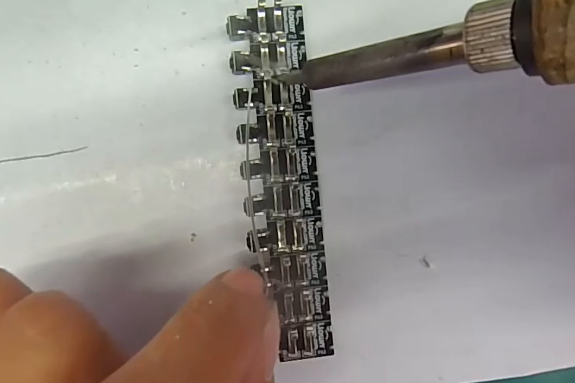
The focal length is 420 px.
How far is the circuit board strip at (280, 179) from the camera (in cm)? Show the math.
Endpoints: (263, 0), (295, 360)
Physical span ~ 11.3 cm
Span in pixels = sqrt((295 - 263)**2 + (360 - 0)**2) = 361 px
Depth = focal length * physical span / span in pixels = 420 * 11.3 / 361 = 13.1 cm
